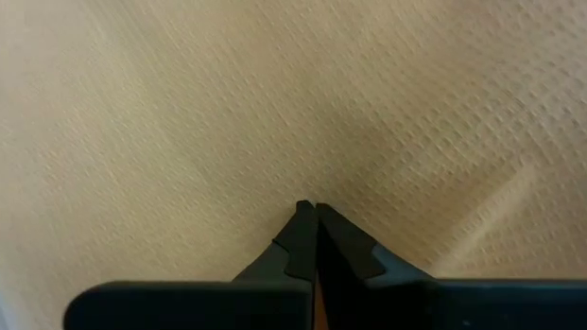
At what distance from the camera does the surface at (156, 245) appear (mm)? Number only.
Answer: 119
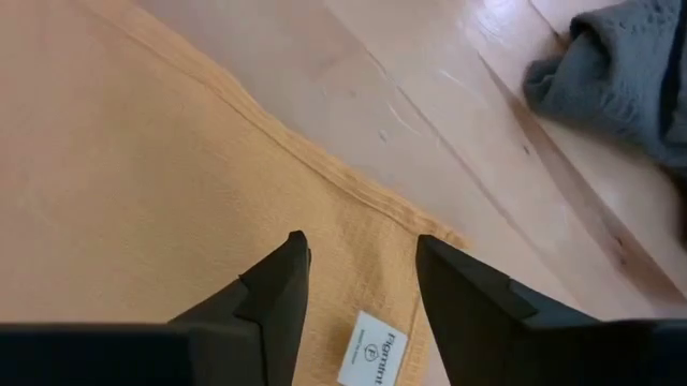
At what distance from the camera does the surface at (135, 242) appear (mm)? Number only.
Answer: 142
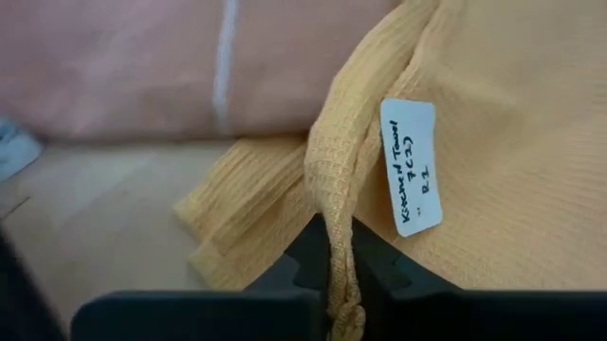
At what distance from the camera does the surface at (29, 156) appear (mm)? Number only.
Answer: 161
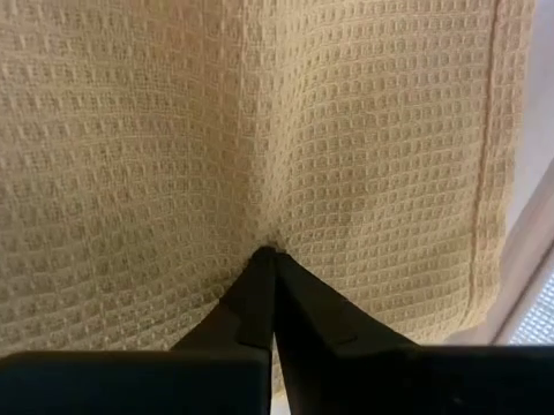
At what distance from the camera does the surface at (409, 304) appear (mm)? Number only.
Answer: 145
